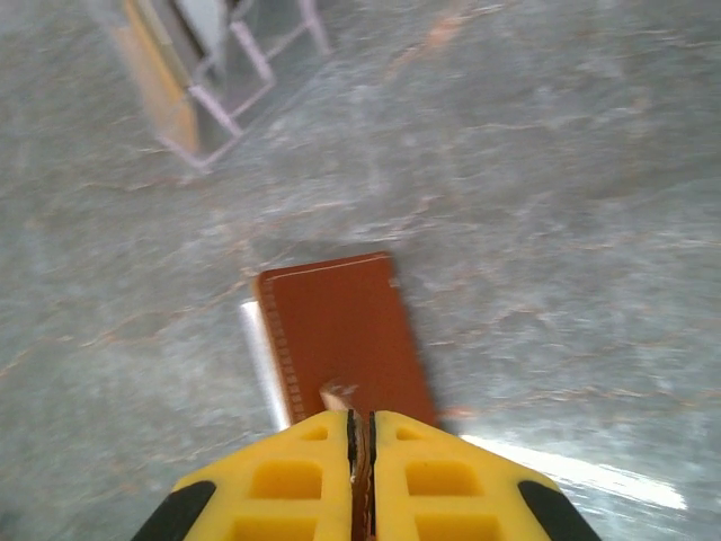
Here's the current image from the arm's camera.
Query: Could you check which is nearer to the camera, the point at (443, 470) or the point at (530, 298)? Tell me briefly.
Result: Pretty sure it's the point at (443, 470).
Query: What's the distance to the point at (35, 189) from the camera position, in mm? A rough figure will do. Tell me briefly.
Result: 309 mm, roughly.
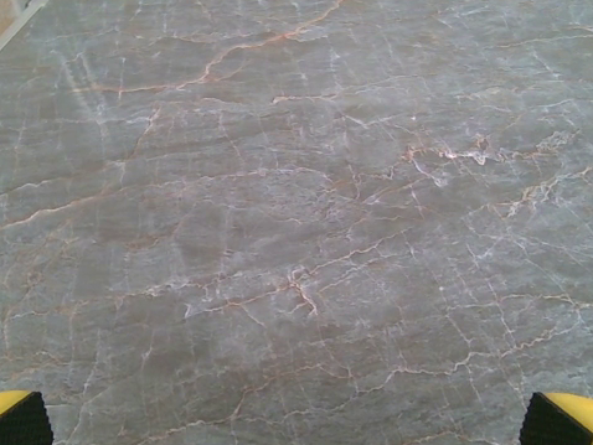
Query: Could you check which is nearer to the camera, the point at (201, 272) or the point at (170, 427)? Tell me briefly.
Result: Pretty sure it's the point at (170, 427).
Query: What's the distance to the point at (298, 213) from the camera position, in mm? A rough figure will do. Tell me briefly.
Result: 217 mm, roughly.
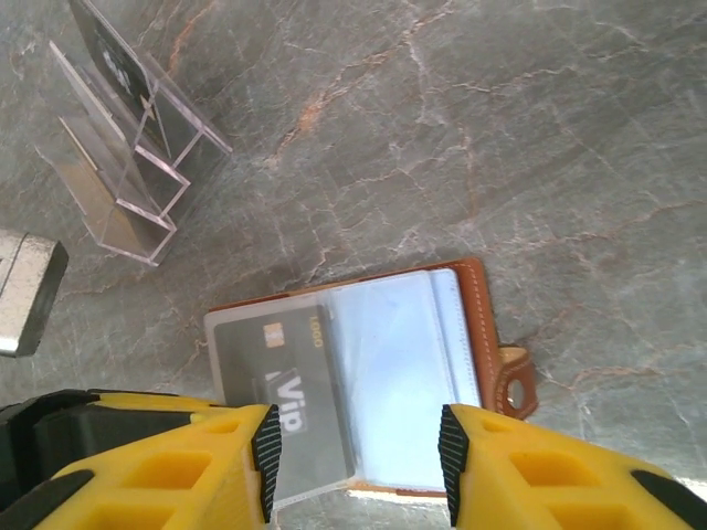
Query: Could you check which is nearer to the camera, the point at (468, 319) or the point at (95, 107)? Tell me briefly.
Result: Pretty sure it's the point at (468, 319).
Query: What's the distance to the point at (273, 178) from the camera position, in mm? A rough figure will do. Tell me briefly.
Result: 238 mm, roughly.
